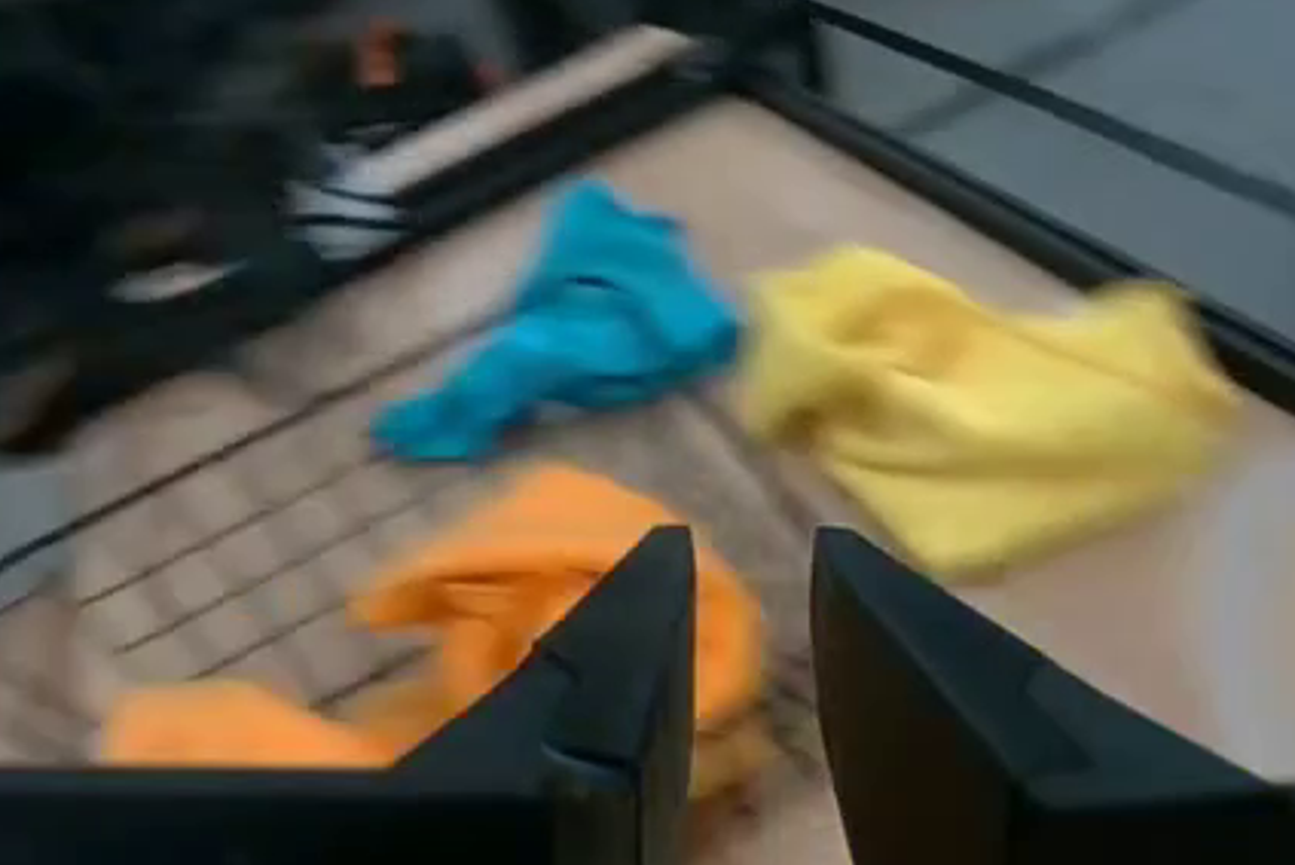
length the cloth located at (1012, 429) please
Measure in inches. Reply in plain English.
Maybe 8.1 inches.
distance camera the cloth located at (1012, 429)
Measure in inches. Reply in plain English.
I'd estimate 15.8 inches.
